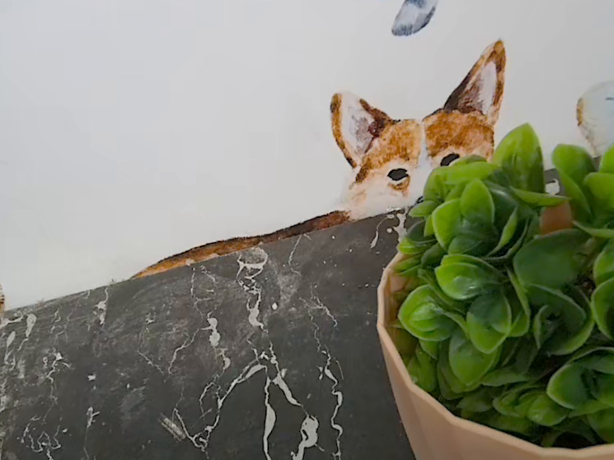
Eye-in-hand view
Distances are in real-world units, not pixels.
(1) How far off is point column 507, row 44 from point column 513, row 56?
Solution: The distance separating point column 513, row 56 and point column 507, row 44 is roughly 0.5 inches.
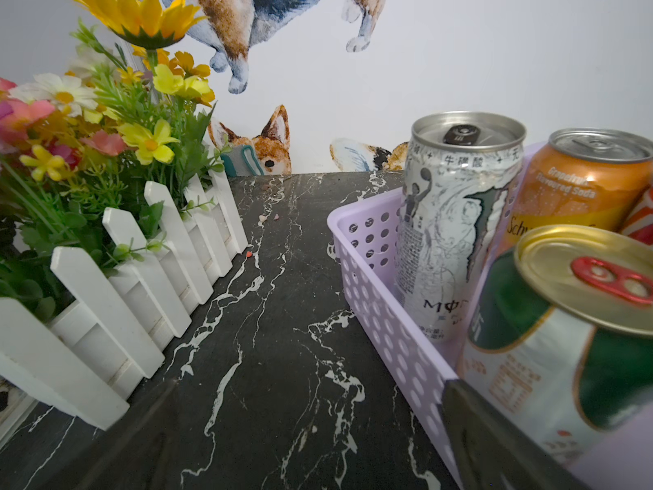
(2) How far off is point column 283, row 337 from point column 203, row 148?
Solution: The distance separating point column 203, row 148 and point column 283, row 337 is roughly 6.3 inches.
